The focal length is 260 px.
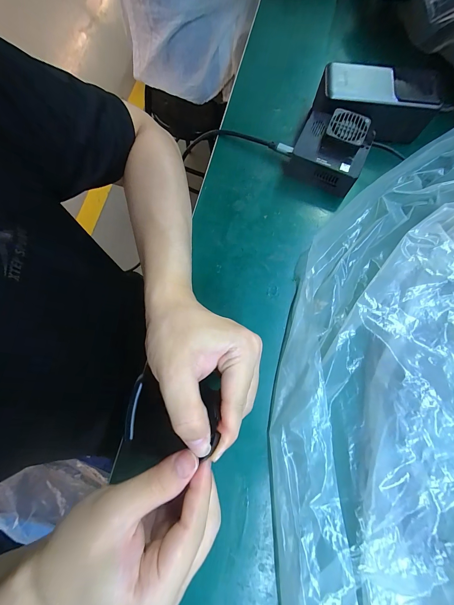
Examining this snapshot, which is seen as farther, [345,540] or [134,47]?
[134,47]

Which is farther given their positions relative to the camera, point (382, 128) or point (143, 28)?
point (143, 28)

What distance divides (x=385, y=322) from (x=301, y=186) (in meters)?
0.18

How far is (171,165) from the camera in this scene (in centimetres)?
27.0

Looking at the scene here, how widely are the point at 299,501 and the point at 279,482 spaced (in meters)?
0.02

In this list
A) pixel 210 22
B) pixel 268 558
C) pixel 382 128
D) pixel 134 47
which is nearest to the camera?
pixel 268 558

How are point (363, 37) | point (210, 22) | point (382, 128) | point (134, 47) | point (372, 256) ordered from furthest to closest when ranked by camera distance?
point (134, 47) > point (210, 22) > point (363, 37) > point (382, 128) > point (372, 256)

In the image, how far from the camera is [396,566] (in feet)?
0.64

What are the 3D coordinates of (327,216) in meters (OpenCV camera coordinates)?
(0.118, -0.101, 0.305)

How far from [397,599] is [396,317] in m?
0.21

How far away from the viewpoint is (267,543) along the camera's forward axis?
0.720ft

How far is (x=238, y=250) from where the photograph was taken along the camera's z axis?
0.951ft

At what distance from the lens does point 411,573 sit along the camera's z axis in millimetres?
191

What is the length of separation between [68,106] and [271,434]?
0.34 m

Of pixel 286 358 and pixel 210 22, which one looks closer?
pixel 286 358

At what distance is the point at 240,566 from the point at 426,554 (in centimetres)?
14.3

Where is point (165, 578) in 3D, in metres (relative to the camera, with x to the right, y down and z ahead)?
(-0.033, 0.147, 0.138)

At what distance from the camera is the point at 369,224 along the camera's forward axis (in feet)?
0.90

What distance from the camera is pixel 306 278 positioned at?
27.1 cm

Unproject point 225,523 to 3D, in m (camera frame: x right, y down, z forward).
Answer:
(-0.001, 0.190, 0.223)

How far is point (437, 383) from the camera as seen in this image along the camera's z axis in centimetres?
20.6

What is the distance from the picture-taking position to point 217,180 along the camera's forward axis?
312 mm

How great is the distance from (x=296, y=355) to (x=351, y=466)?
10.0cm
